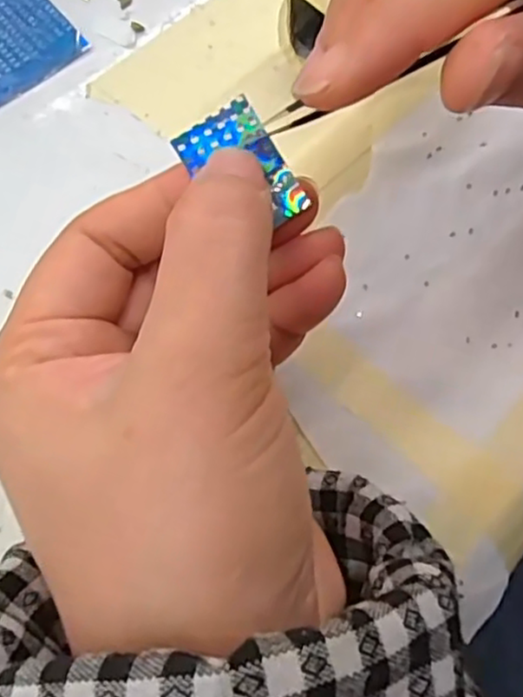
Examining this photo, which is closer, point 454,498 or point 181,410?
point 181,410

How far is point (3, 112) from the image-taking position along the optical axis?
0.236 meters

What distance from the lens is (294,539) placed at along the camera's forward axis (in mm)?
120

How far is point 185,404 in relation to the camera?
0.374 ft

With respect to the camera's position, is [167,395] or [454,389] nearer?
[167,395]

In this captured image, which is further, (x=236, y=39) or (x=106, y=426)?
(x=236, y=39)

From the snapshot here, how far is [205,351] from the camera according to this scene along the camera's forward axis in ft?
0.381

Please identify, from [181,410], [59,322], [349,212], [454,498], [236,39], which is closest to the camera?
[181,410]

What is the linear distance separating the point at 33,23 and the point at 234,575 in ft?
0.742

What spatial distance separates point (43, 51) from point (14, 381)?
162mm

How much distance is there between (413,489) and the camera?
0.189m

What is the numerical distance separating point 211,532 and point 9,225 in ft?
0.486

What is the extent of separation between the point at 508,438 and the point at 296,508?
0.318ft

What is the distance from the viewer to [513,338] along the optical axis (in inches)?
7.99

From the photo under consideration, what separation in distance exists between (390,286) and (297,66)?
94mm

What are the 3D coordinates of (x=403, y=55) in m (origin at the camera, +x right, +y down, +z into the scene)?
(0.027, -0.056, 0.124)

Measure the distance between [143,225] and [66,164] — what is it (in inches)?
3.59

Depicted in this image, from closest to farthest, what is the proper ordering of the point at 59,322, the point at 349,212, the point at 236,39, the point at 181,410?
the point at 181,410 → the point at 59,322 → the point at 349,212 → the point at 236,39

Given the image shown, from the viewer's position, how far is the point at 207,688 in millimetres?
96

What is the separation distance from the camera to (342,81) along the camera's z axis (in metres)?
0.127

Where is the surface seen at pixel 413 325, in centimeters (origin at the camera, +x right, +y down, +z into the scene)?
(4.6, -0.8, 20.6)

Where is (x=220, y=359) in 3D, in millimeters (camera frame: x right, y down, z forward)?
(-7, 2, 116)

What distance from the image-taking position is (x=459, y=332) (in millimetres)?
205
